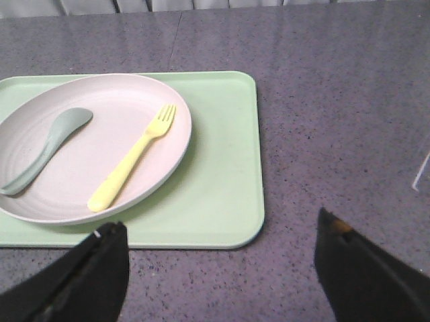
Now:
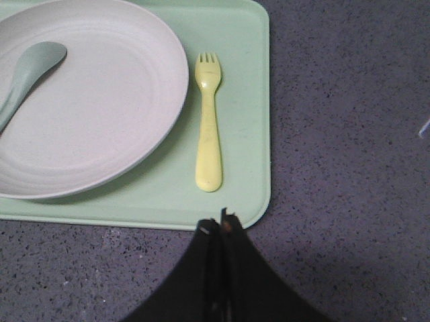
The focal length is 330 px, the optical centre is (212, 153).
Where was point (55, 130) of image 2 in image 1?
[80, 175]
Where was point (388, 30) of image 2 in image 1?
[354, 87]
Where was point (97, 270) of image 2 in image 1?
hidden
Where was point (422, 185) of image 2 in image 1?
[397, 203]
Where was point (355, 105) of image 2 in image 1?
[333, 144]
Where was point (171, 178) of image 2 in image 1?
[179, 207]
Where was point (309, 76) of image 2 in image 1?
[292, 124]
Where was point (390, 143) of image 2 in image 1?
[365, 171]
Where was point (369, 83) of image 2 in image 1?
[343, 127]
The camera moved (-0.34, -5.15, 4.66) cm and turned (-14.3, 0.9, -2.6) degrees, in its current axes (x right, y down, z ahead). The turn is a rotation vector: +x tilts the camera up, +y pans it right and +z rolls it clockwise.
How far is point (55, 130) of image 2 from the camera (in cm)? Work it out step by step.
In image 1: (80, 175)
Lens distortion: small
Corrected for the turn = (80, 175) rotated by (14.3, -0.9, 2.6) degrees = (73, 85)
Parallax in y = 85 - 130 = -45 px
Pixels from centre = 85 - 153 = -68 px
Depth = (focal length × move down - pixels from centre × move ahead) / parallax = (330 × (-5.15) - (-68) × 4.66) / (-45) = (-1699.5 - (-316.88)) / (-45) = -1382.62 / (-45) = 30.7 cm
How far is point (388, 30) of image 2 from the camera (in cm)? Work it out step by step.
In image 1: (354, 87)
Lens distortion: small
Corrected for the turn = (354, 87) rotated by (14.3, -0.9, 2.6) degrees = (365, 3)
Parallax in y = 3 - 30 = -27 px
Pixels from centre = 3 - 153 = -150 px
Depth = (focal length × move down - pixels from centre × move ahead) / parallax = (330 × (-5.15) - (-150) × 4.66) / (-27) = (-1699.5 - (-699)) / (-27) = -1000.5 / (-27) = 37.1 cm
